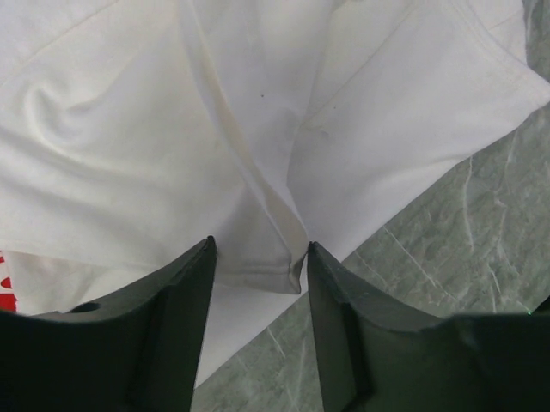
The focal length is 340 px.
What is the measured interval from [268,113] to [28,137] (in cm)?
10.4

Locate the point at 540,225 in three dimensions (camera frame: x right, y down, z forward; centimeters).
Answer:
(18.4, 1.2, 23.0)

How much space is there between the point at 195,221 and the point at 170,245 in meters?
0.02

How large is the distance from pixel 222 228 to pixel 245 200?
0.061ft

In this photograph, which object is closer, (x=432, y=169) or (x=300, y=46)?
(x=300, y=46)

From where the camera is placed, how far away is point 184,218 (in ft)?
0.54

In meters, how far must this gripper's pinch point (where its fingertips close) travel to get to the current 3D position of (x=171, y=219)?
0.05

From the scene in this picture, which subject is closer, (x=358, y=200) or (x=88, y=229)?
(x=88, y=229)

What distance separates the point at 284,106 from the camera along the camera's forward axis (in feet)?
0.51

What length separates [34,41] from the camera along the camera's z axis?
0.460 feet

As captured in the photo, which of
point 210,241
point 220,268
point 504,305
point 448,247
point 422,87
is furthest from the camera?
point 504,305

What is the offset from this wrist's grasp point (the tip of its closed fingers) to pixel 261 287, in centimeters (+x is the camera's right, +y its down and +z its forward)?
(0.0, 2.2, 1.8)

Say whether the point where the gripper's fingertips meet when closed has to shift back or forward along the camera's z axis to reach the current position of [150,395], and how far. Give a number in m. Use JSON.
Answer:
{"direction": "back", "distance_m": 0.073}

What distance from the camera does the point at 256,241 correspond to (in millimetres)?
157

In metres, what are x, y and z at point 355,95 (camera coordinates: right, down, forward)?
(0.044, -0.061, 0.180)

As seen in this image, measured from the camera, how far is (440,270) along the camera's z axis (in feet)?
0.71

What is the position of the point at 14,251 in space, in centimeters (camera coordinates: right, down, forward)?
(-10.8, 1.8, 13.8)

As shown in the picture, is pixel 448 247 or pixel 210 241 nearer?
pixel 210 241

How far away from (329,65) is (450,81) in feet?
0.24

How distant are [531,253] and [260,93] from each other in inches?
8.66

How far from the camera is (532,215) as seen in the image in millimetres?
226

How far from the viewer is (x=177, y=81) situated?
0.15m

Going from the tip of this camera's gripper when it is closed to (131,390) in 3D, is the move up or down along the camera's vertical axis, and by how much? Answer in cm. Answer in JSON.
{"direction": "down", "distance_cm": 2.0}

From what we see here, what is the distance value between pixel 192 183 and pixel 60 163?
0.188 ft

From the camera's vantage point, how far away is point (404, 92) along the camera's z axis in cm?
18.7

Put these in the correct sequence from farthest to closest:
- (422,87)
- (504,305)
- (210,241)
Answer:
(504,305) → (422,87) → (210,241)

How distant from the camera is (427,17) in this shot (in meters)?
0.18
